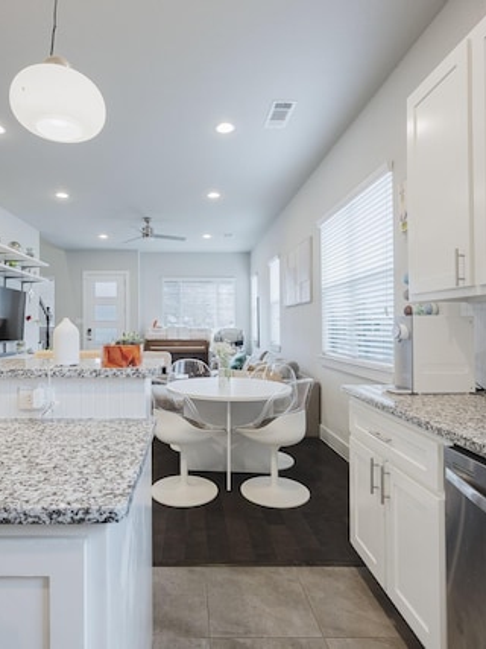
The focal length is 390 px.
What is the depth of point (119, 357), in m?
1.345
